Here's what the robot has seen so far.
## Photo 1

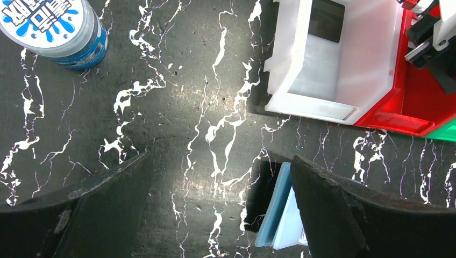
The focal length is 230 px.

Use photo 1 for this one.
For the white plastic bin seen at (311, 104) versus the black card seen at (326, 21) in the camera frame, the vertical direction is down.
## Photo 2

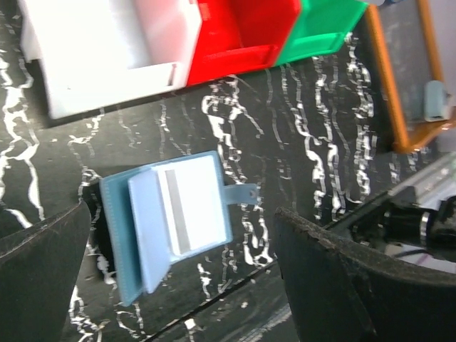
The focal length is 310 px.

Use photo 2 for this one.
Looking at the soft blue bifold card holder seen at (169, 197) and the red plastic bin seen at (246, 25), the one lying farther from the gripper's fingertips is the red plastic bin.
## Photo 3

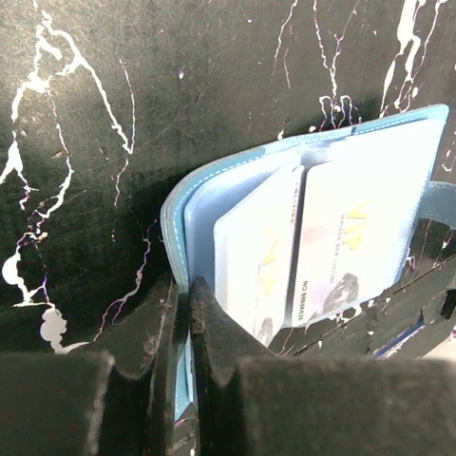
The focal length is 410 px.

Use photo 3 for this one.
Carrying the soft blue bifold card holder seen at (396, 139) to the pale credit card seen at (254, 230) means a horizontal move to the left in the frame.
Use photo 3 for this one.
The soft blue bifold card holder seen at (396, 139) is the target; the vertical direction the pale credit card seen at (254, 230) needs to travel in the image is up.
